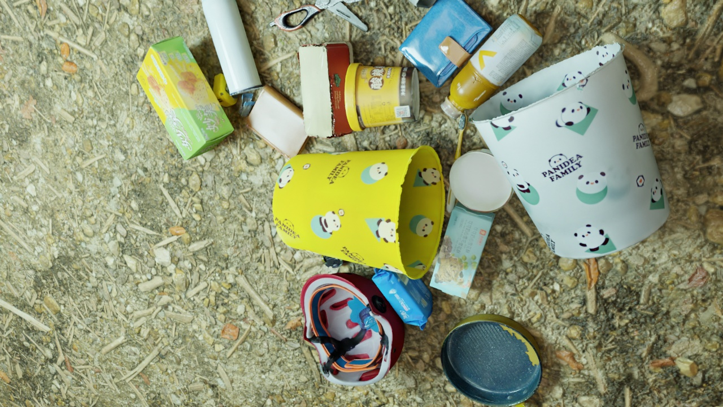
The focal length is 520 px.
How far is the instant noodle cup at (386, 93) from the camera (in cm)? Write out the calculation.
Edges: (344, 96), (419, 96)
Actual size ≈ 13.2 cm
Size in pixels = 419 - 344 = 75 px
Distance = focal length × actual size / size in pixels = 520 × 13.2 / 75 = 91.5 cm
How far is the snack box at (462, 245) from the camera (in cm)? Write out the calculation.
Edges: (474, 211), (447, 294)
Actual size ≈ 16.4 cm
Size in pixels = √((474 - 447)² + (294 - 211)²) = 87 px
Distance = focal length × actual size / size in pixels = 520 × 16.4 / 87 = 98.0 cm
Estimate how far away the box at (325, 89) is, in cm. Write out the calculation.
Edges: (324, 42), (331, 137)
Actual size ≈ 17.4 cm
Size in pixels = √((331 - 324)² + (137 - 42)²) = 95 px
Distance = focal length × actual size / size in pixels = 520 × 17.4 / 95 = 95.2 cm
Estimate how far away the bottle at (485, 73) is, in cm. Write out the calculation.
Edges: (530, 24), (445, 113)
Actual size ≈ 20.3 cm
Size in pixels = √((530 - 445)² + (113 - 24)²) = 123 px
Distance = focal length × actual size / size in pixels = 520 × 20.3 / 123 = 85.8 cm
